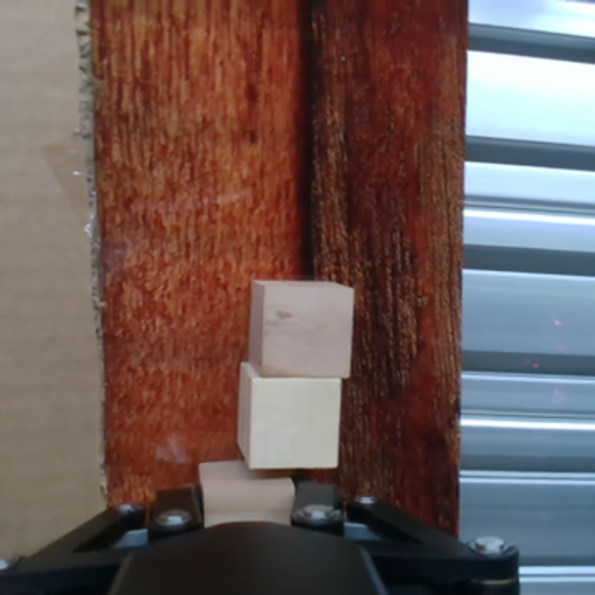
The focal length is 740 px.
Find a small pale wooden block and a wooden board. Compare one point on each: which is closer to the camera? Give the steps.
Small pale wooden block: at (299, 308), depth ≈ 24.0 cm
Wooden board: at (389, 42), depth ≈ 26.7 cm
Depths: 24.0 < 26.7
Closer: small pale wooden block
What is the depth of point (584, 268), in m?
0.287
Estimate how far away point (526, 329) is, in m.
0.286
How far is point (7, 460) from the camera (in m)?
0.253
